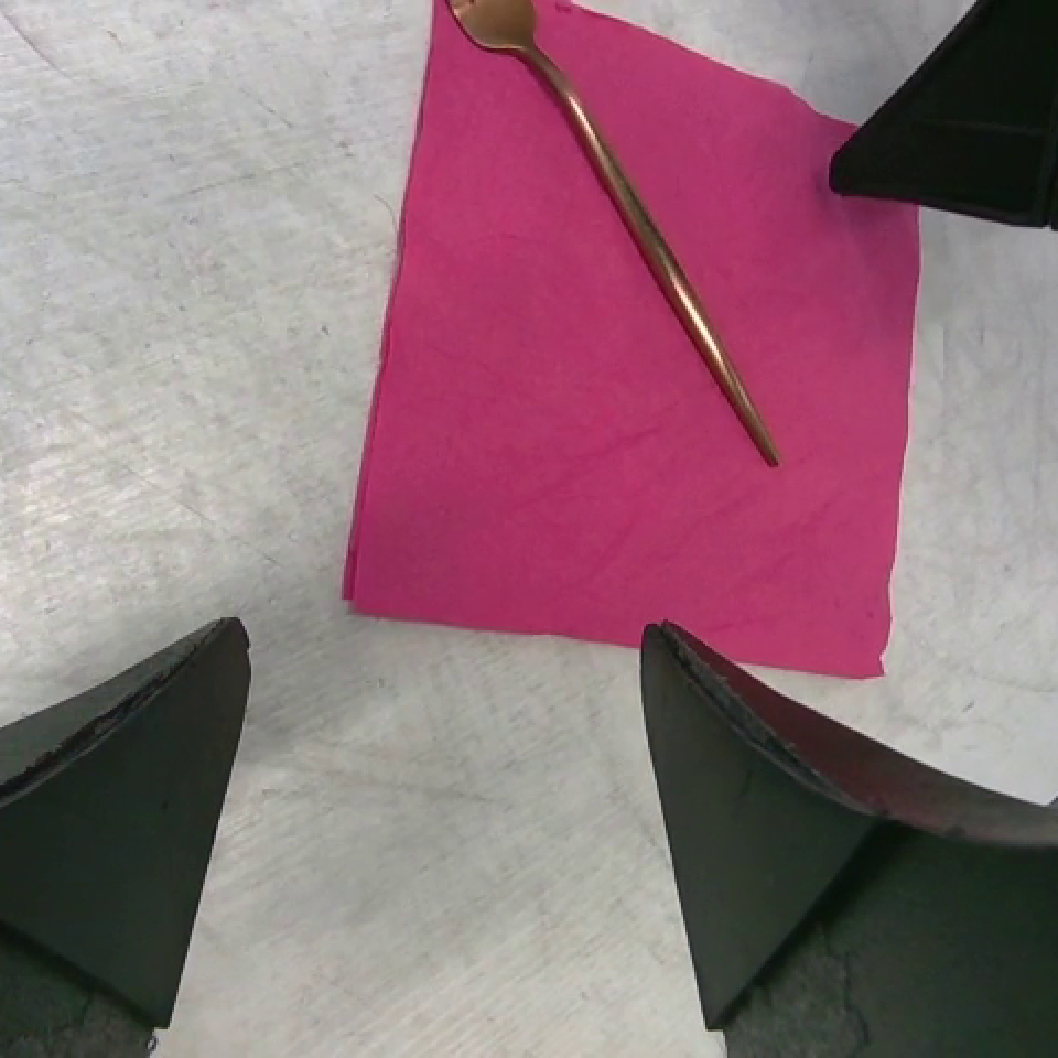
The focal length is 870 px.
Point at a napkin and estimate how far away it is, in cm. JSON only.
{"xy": [565, 483], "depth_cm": 26.5}
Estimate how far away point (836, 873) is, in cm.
7.0
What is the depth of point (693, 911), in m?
0.117
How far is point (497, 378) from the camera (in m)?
0.258
